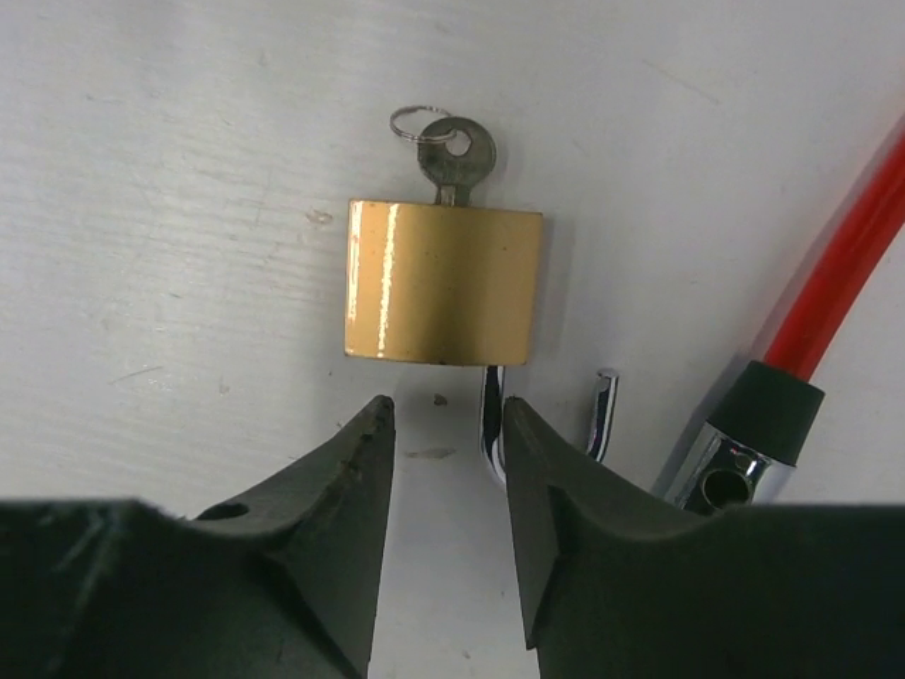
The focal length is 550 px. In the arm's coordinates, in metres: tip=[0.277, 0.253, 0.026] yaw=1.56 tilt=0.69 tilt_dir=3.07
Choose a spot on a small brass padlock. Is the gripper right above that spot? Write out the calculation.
Small brass padlock: at (441, 275)
Going straight down, the gripper lands at: (448, 398)
Gap right in the image ≈ -0.002 m
Gap up in the image ≈ 0.036 m
Image right, in the arm's axes = (cos(yaw), sin(yaw)) = (cos(1.56), sin(1.56)) = (0.011, 1.000)
Image up, in the arm's axes = (-sin(yaw), cos(yaw)) = (-1.000, 0.011)
Move = gap right × image right + gap up × image up = -0.002 × (0.011, 1.000) + 0.036 × (-1.000, 0.011) = (-0.036, -0.002) m
Target = tip + move = (0.277, 0.253) + (-0.036, -0.002) = (0.241, 0.251) m
Length of the move = √((-0.036)² + (-0.002)²) = 0.036 m
Lined up (within 0.02 m)? 0.036 ≥ 0.02, so no
